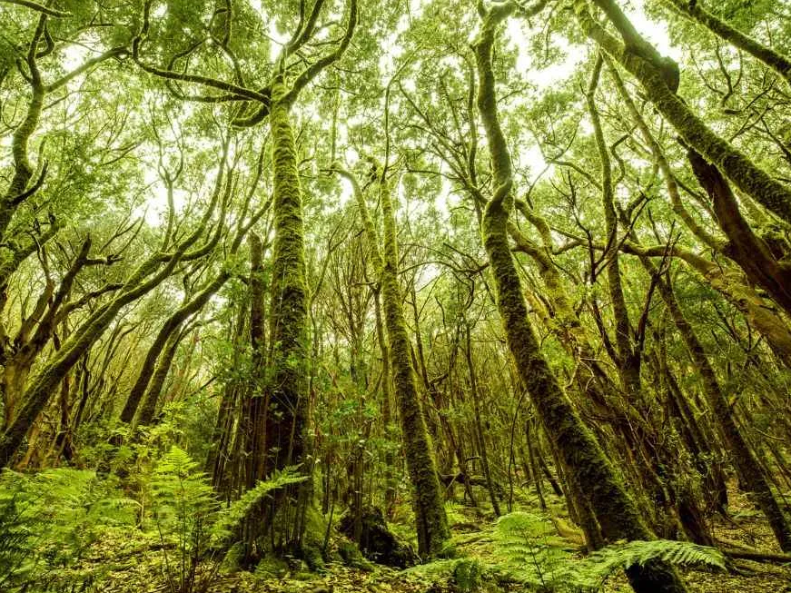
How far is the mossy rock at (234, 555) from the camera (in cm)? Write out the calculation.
Opposite edges: (240, 542), (232, 571)
Physical size ≈ 28.7 cm
Apparent size = √((240 − 232)² + (571 − 542)²) = 30 px
Focal length ≈ 390 px
Distance from the camera = focal length × physical size / apparent size = 390 × 28.7 / 30 = 373.1 cm
